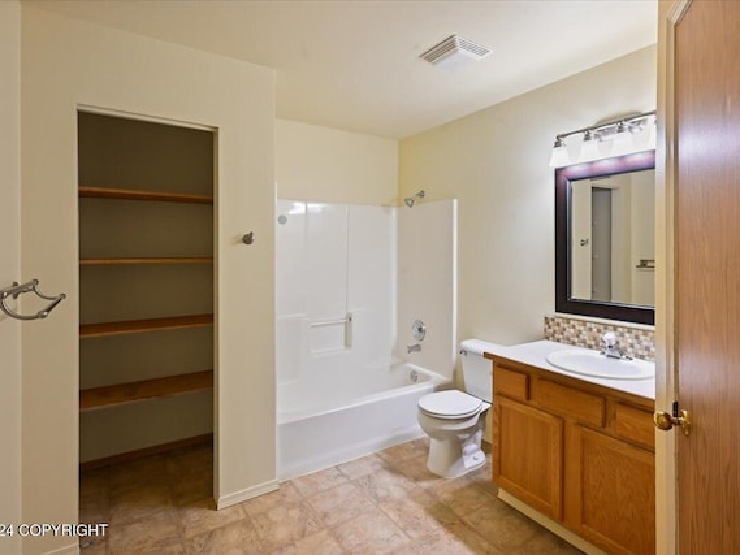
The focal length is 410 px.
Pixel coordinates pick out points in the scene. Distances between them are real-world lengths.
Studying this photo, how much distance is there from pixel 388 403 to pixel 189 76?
2367 millimetres

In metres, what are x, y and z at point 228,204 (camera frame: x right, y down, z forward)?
(-0.77, -0.40, 2.28)

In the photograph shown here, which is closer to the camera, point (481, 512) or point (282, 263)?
point (481, 512)

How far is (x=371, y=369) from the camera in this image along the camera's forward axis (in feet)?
12.3

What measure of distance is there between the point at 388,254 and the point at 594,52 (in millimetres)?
2227

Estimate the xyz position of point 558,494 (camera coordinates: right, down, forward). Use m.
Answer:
(0.89, 1.03, 1.93)

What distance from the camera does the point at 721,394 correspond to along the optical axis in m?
0.86

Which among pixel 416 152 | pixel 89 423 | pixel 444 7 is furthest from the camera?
pixel 416 152

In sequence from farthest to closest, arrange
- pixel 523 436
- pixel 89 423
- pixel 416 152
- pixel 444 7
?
pixel 416 152 → pixel 89 423 → pixel 523 436 → pixel 444 7

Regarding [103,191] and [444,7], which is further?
[103,191]

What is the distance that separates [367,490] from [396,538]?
44 cm

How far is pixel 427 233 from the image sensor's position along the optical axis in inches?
139

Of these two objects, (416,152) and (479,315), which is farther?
(416,152)

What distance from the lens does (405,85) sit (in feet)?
8.54

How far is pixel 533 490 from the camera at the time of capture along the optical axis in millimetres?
2062

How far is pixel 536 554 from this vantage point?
190cm

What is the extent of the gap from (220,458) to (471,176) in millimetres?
2521

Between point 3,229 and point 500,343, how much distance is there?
269 centimetres

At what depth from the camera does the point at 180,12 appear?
1868 mm

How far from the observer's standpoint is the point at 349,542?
79.3 inches

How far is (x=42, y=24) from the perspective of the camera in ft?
6.14

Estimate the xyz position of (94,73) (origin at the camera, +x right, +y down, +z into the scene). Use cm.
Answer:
(-129, -96, 197)

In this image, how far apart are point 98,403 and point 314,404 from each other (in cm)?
157
